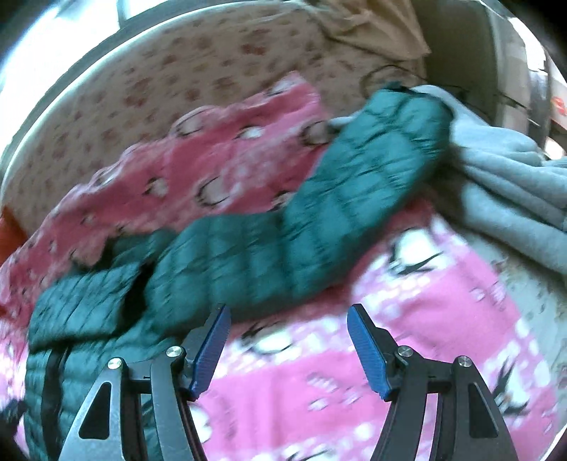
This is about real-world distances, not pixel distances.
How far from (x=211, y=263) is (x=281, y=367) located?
13.1 centimetres

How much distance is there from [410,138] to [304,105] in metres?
0.212

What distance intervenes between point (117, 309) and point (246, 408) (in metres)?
0.186

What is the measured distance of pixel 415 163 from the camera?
0.152 meters

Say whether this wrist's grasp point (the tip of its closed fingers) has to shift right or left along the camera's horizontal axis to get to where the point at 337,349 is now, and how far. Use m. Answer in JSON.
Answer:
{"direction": "right", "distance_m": 0.047}

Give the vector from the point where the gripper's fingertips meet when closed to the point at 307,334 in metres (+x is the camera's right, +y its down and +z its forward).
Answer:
(0.020, 0.043, 0.068)

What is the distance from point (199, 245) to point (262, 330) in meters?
0.122

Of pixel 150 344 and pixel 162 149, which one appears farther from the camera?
pixel 162 149

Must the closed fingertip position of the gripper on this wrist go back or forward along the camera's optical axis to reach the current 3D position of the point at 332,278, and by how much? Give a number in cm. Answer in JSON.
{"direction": "forward", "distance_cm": 7.9}

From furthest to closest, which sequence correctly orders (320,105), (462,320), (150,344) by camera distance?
(320,105)
(150,344)
(462,320)

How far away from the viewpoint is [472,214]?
15.1 centimetres

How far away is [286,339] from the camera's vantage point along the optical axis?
0.649 feet

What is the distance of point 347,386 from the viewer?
14.9cm

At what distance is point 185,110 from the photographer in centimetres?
31.9

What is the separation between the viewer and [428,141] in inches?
5.60

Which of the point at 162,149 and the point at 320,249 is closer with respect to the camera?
the point at 320,249

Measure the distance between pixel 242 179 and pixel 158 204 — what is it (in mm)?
154

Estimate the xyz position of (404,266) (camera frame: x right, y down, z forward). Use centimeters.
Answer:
(9.8, 1.2, 16.2)

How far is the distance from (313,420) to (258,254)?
7.16 inches

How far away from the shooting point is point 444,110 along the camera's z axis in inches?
5.12

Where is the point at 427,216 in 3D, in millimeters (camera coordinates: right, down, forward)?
(130, -32, 167)

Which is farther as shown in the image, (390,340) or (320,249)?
(320,249)

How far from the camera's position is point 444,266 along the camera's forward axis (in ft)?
0.447

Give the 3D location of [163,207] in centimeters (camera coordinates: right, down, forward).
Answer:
(-20.8, -7.5, 32.7)

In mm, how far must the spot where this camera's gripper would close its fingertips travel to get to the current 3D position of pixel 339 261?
90

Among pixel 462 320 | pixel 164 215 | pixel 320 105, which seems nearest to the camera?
pixel 462 320

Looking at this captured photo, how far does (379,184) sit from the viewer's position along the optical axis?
177 millimetres
